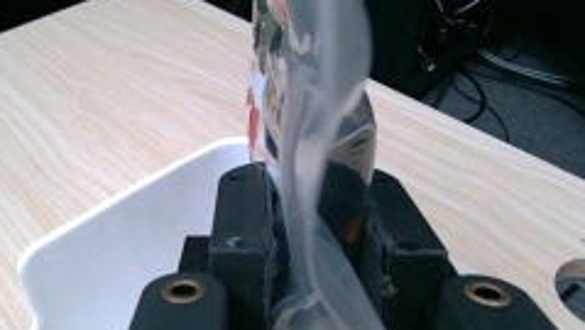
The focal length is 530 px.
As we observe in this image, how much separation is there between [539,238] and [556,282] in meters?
0.028

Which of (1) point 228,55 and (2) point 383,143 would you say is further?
(1) point 228,55

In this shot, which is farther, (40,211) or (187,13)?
(187,13)

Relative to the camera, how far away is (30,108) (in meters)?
0.424

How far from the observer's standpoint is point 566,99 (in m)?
1.582

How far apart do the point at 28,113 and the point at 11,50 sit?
0.115 metres

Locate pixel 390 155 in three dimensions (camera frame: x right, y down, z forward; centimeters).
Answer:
(6.9, -0.7, 38.5)

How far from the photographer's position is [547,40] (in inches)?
62.90

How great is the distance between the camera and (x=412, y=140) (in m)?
0.397

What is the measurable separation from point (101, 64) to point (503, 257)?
36.3 centimetres

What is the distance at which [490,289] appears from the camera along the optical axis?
0.073m

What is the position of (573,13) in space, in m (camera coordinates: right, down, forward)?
(0.743, -0.403, 1.467)

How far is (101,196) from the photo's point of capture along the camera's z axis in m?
0.350

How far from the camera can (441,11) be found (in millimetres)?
1451

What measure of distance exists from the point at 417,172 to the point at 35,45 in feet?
1.240

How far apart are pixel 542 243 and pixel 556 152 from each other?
3.984 ft

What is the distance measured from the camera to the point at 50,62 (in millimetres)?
477

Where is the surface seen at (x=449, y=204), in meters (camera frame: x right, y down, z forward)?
(0.100, 0.025, 0.351)

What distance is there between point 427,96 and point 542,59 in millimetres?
407

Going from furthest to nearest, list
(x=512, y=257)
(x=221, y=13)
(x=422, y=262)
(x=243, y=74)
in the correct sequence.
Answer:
(x=221, y=13) → (x=243, y=74) → (x=512, y=257) → (x=422, y=262)

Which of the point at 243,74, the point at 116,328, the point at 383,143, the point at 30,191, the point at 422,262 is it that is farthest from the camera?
the point at 243,74

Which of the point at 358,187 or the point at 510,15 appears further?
the point at 510,15

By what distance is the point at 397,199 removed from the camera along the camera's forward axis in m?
0.089
